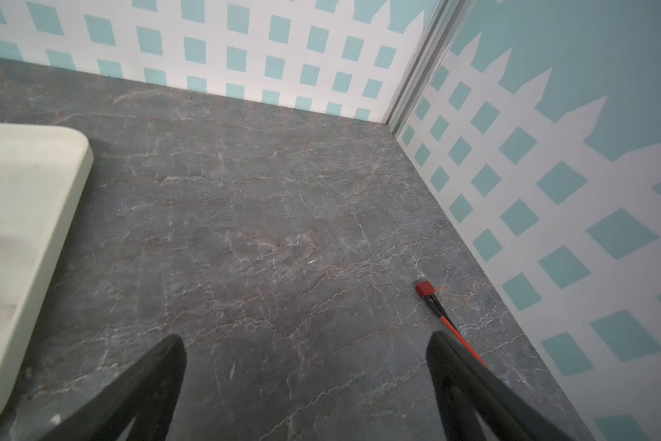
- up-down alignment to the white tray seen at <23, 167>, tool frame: Up by 2.6 cm.
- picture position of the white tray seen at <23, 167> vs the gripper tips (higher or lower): Higher.
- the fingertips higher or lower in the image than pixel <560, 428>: Higher.
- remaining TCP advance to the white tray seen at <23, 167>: 14.0 cm.
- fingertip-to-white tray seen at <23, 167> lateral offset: Left by 24.0 cm.
